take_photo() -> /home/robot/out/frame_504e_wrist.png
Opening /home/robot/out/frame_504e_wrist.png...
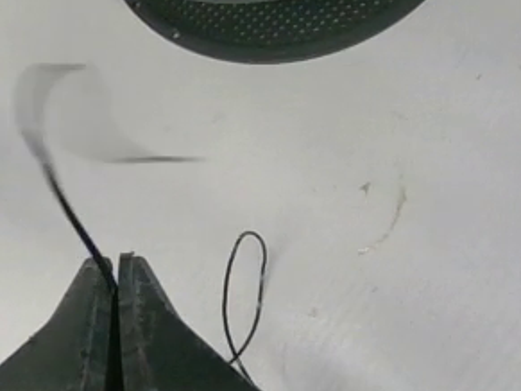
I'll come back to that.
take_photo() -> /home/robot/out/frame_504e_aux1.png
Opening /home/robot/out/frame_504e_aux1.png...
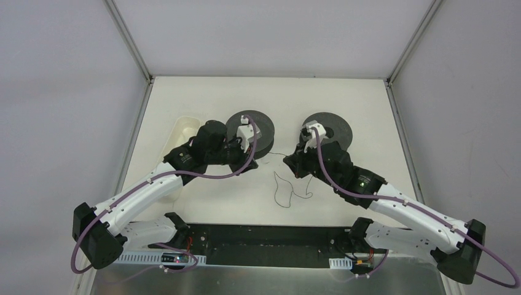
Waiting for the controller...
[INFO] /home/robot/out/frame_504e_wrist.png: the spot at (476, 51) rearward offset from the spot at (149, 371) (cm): 28
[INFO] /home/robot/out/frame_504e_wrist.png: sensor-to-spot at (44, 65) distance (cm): 40
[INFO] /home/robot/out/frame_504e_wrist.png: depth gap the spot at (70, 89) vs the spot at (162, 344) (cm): 30
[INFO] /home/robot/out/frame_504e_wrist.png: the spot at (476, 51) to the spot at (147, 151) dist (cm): 16
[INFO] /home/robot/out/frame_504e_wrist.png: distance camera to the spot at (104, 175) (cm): 38
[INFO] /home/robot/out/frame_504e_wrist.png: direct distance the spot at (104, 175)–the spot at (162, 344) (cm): 30
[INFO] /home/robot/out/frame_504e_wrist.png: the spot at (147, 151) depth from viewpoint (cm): 38
